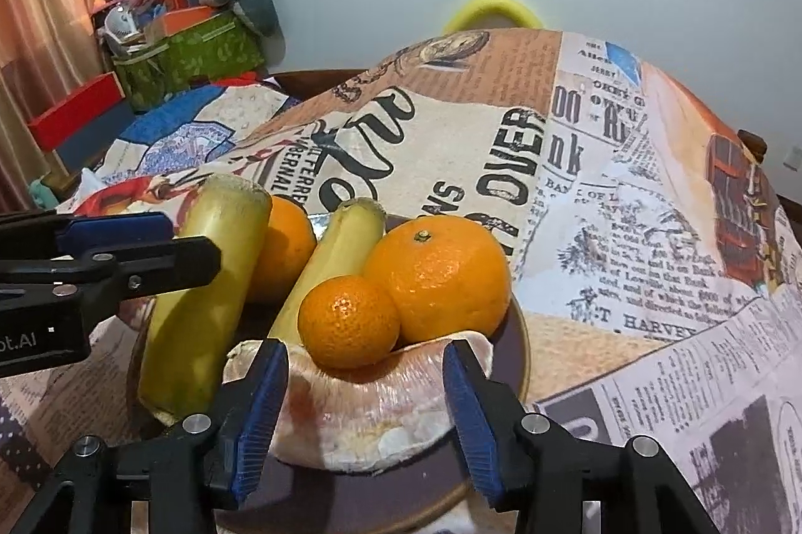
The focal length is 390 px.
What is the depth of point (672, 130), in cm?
29.8
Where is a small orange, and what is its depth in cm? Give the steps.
Position in the image: (347, 317)
Opposite edges: (299, 332), (397, 311)
Apparent size = √((397 - 299)² + (332 - 311)²) = 100 px
Physical size ≈ 3.6 cm
Distance = focal length × physical size / apparent size = 390 × 3.6 / 100 = 14.0 cm
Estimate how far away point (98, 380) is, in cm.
18.1
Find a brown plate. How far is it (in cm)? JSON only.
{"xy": [295, 506], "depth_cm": 11.9}
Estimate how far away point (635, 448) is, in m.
0.061
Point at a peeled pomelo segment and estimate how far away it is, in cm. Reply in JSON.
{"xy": [368, 419], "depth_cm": 13.0}
